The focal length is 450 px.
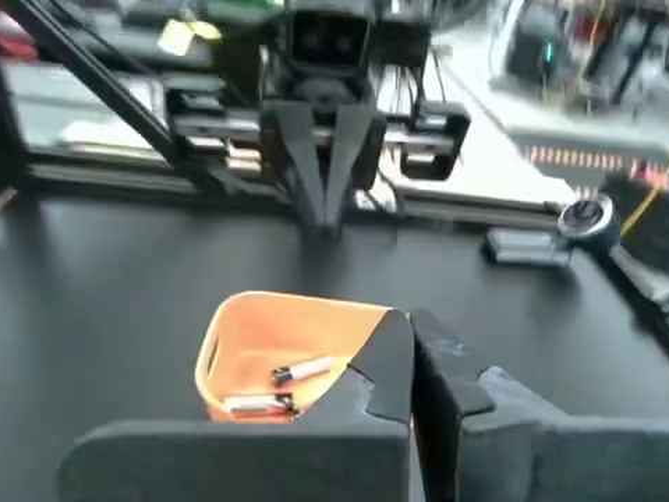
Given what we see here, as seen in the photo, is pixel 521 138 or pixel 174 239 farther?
pixel 521 138

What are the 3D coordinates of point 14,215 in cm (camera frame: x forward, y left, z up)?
(47.7, 32.8, 3.6)

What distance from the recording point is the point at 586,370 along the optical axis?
42.4cm

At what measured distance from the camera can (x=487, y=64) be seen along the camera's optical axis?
12.772 ft

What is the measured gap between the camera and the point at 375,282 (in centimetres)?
48.0

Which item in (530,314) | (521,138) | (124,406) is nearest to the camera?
(124,406)

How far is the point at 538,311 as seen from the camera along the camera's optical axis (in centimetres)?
48.1

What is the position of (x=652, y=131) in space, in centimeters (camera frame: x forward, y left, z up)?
(349.3, -255.8, 95.8)

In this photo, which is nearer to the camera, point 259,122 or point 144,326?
point 259,122

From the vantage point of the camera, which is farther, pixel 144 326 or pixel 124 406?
pixel 144 326

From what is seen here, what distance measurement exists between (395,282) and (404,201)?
15.1 centimetres

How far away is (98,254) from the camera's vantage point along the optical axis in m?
0.449

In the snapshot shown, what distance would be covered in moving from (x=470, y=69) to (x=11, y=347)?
157.30 inches

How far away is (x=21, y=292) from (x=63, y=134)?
0.967ft

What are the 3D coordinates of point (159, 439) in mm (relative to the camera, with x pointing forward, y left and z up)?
(38, 15, -16)

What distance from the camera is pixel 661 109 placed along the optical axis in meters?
3.633

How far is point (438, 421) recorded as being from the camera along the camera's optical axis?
7.1 centimetres

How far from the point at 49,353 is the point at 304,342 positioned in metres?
0.195

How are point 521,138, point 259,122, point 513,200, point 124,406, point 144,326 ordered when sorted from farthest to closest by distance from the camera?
point 521,138 → point 513,200 → point 144,326 → point 124,406 → point 259,122

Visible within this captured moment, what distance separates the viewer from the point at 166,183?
54.5 centimetres

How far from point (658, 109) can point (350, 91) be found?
4.467 metres

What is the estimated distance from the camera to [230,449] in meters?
0.039

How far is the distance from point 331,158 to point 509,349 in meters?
0.288
